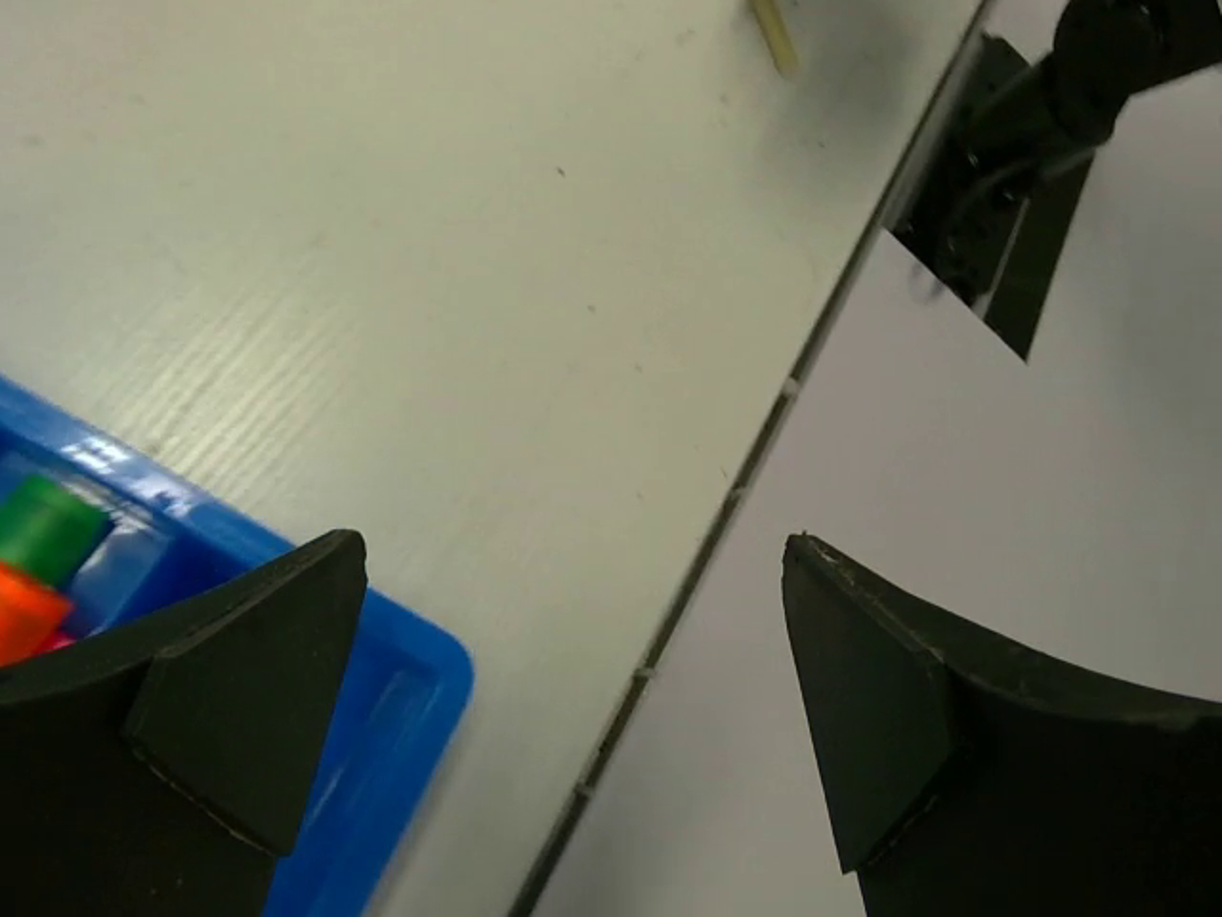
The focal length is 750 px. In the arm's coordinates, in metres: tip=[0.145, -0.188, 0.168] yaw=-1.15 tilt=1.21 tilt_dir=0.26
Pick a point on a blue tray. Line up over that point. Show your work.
Blue tray: pixel (333, 860)
Spot straight below the gripper: (426, 615)
Offset right in the image ≈ -0.032 m
Offset up in the image ≈ -0.070 m
Image right, in the arm's axes = (cos(yaw), sin(yaw)) = (cos(-1.15), sin(-1.15)) = (0.408, -0.913)
Image up, in the arm's axes = (-sin(yaw), cos(yaw)) = (0.913, 0.408)
Move = offset right · image right + offset up · image up = -0.032 · (0.408, -0.913) + (-0.070) · (0.913, 0.408) = (-0.077, 0.001) m
New position = tip + move = (0.145, -0.188) + (-0.077, 0.001) = (0.068, -0.187) m
Length of the move = √((-0.077)² + 0.001²) = 0.077 m
Lined up before moving (within 0.02 m)? 0.077 ≥ 0.02, so no
